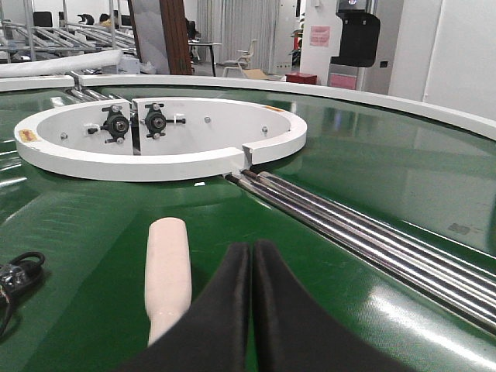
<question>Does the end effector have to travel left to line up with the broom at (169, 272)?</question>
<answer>Yes.</answer>
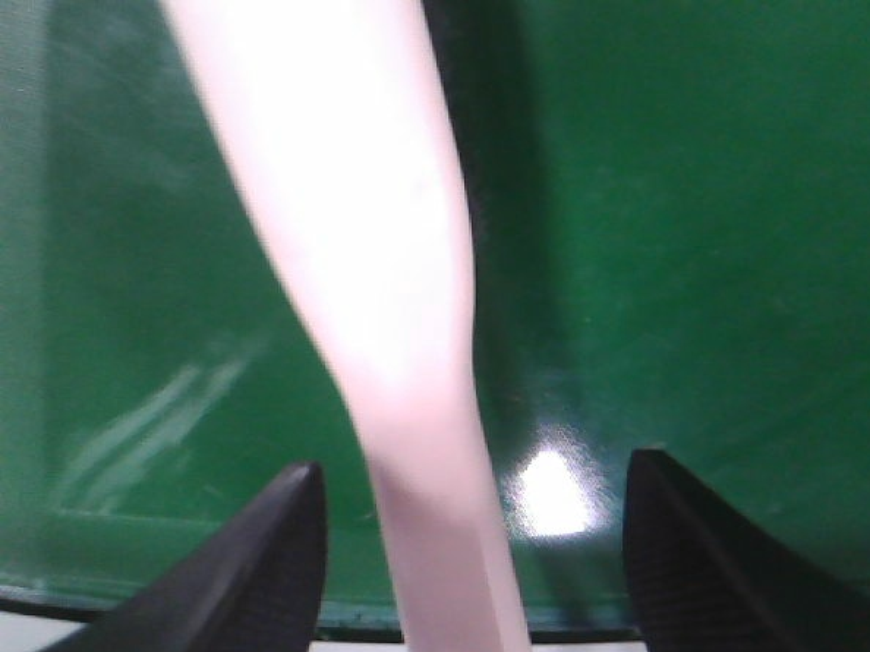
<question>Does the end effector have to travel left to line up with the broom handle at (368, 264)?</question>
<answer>Yes.</answer>
